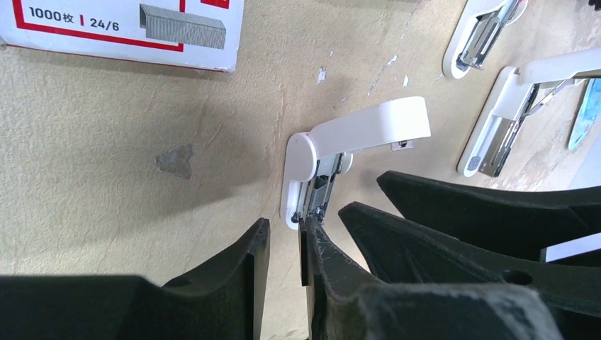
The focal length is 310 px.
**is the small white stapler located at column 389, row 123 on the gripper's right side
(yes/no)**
Yes

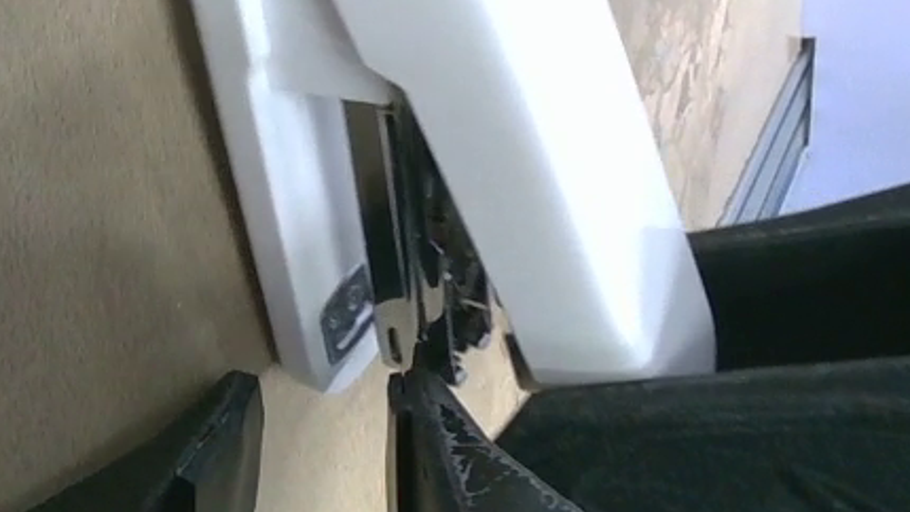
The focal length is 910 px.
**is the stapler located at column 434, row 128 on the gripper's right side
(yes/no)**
Yes

